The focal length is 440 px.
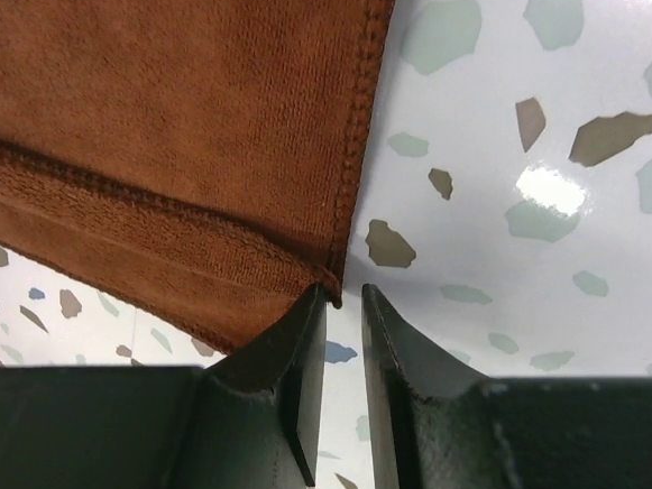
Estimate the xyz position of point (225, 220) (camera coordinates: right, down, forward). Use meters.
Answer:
(-0.033, -0.008, 0.147)

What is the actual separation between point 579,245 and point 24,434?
0.435 feet

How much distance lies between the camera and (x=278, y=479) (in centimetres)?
6.4

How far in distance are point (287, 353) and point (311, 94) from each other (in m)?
0.068

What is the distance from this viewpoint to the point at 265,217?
143 mm

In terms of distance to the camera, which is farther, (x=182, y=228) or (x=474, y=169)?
(x=182, y=228)

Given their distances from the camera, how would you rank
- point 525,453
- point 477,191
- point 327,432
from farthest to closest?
point 327,432
point 477,191
point 525,453

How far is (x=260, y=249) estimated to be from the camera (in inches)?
5.83

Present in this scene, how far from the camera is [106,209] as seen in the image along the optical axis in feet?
0.511

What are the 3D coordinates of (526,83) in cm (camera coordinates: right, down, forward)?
(5.0, -4.0, 10.7)

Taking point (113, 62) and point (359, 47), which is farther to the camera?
point (113, 62)

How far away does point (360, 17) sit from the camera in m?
0.104

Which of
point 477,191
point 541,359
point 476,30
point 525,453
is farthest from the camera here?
point 541,359

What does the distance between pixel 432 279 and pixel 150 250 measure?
0.331ft

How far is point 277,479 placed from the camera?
64 mm

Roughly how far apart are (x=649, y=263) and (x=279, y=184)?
0.359ft

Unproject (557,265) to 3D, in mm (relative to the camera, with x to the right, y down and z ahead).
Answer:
(70, 6, 129)

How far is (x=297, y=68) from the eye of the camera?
0.114 m

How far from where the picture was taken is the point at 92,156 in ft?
0.495

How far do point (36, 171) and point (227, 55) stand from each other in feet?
0.290

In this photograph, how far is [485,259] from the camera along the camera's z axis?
13.6cm

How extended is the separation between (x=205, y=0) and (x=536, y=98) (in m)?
0.087
